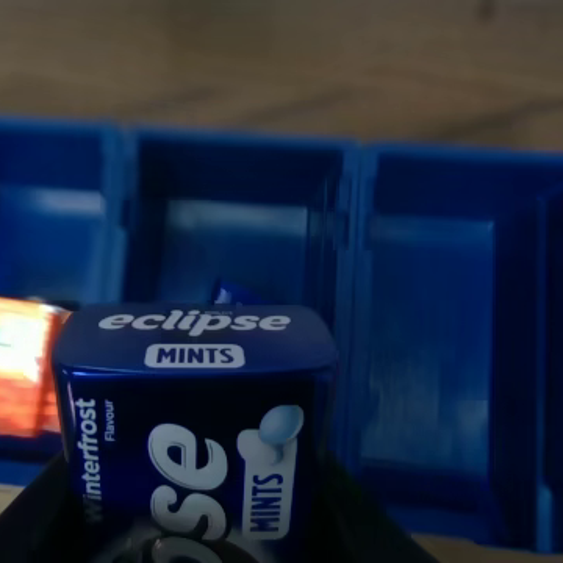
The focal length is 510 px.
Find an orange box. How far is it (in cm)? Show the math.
Position in the image: (8, 398)
Opposite edges: (7, 435), (24, 300)
Size in the image = sqrt((24 - 7)^2 + (435 - 300)^2) = 136 px
True size ≈ 6.4 cm
Depth = focal length * true size / size in the image = 510 * 6.4 / 136 = 24.0 cm
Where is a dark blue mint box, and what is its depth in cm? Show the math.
Position in the image: (196, 383)
Opposite edges: (65, 431), (323, 434)
Size in the image = sqrt((323 - 65)^2 + (434 - 431)^2) = 258 px
True size ≈ 3.2 cm
Depth = focal length * true size / size in the image = 510 * 3.2 / 258 = 6.3 cm
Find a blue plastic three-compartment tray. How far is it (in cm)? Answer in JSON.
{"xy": [438, 244], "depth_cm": 28.3}
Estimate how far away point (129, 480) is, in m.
0.064
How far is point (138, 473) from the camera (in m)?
0.064
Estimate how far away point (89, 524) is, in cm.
6.6
